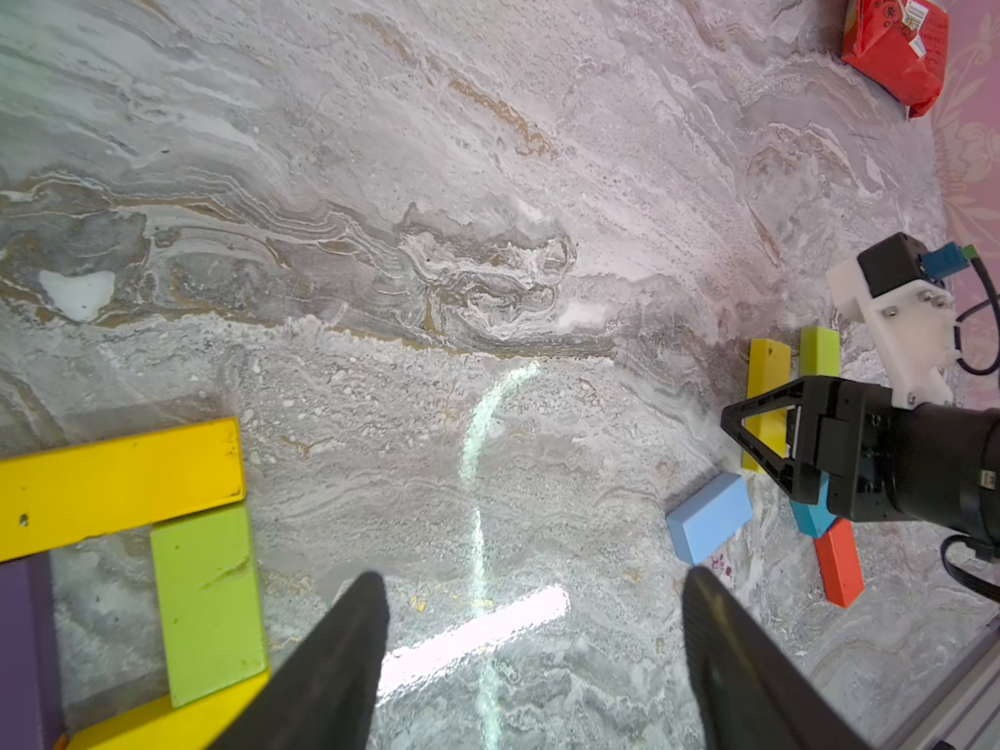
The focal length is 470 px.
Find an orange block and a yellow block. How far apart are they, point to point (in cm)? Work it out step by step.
Orange block: pixel (835, 545), depth: about 35.9 cm
Yellow block: pixel (24, 502), depth: about 15.1 cm
Difference in the image plane: about 41.0 cm
Depth difference = 35.9 - 15.1 = 20.8 cm
Distance = sqrt(difference in the image plane^2 + depth difference^2) = sqrt(41.0^2 + 20.8^2) = 46.0 cm
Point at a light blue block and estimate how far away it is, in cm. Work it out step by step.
Position in the image: (715, 514)
Opposite edges: (674, 547), (746, 490)
Size in pixels = sqrt((746 - 674)^2 + (547 - 490)^2) = 92 px
Actual size: about 6.3 cm
Depth = focal length * actual size / size in pixels = 470 * 6.3 / 92 = 32.2 cm
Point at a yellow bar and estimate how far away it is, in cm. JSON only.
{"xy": [771, 354], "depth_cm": 33.9}
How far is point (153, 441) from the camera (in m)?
0.168
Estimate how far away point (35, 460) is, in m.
0.153
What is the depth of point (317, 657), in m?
0.071
